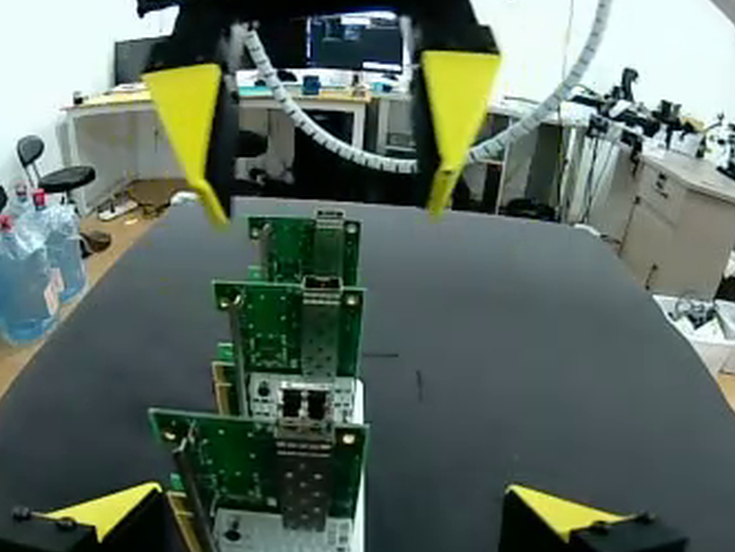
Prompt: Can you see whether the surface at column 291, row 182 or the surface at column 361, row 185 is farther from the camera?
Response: The surface at column 291, row 182.

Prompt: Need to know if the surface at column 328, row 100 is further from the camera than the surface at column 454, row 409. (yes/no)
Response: Yes.

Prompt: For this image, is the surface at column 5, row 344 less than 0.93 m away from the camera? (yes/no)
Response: No.

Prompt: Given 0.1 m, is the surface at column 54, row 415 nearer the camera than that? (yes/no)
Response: No.

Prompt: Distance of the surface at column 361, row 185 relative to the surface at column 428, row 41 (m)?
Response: 2.32 m.

